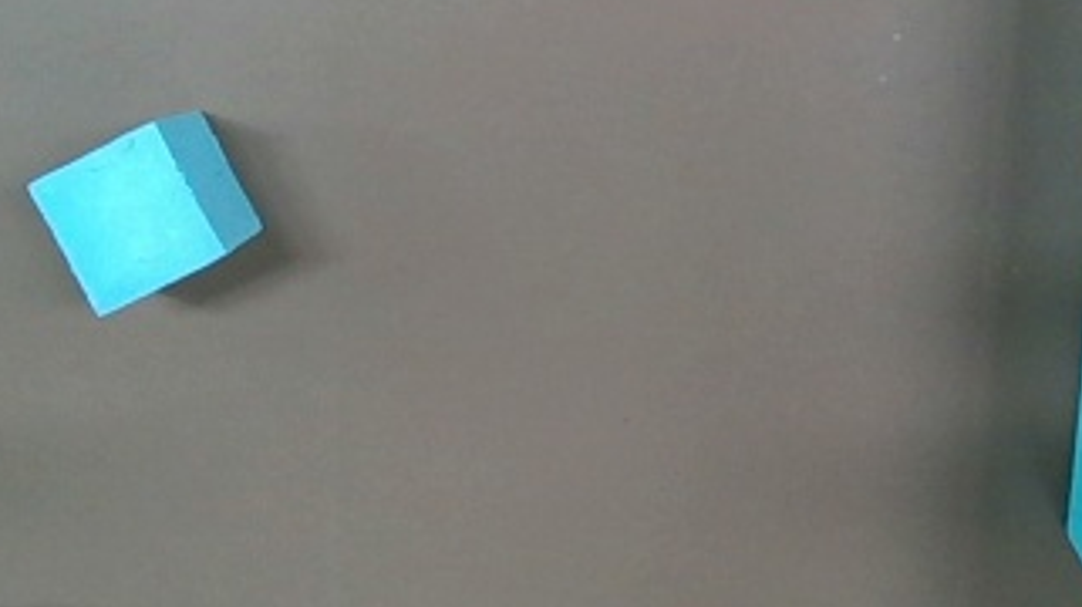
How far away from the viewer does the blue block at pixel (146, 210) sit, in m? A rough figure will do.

0.52

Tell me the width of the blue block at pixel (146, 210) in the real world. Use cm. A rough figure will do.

8

